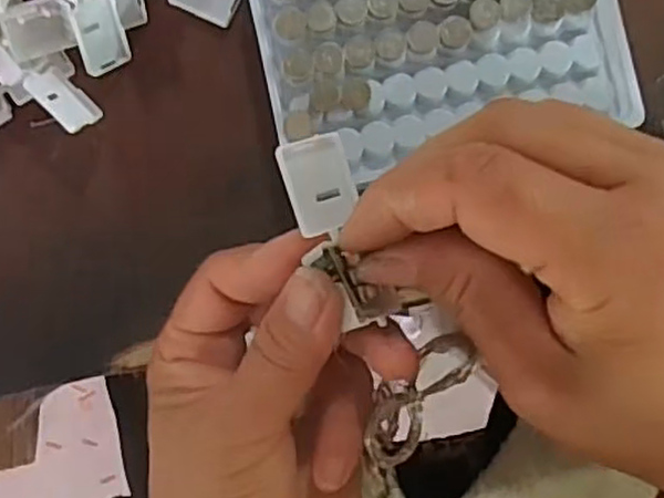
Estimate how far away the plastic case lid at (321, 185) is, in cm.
21.4
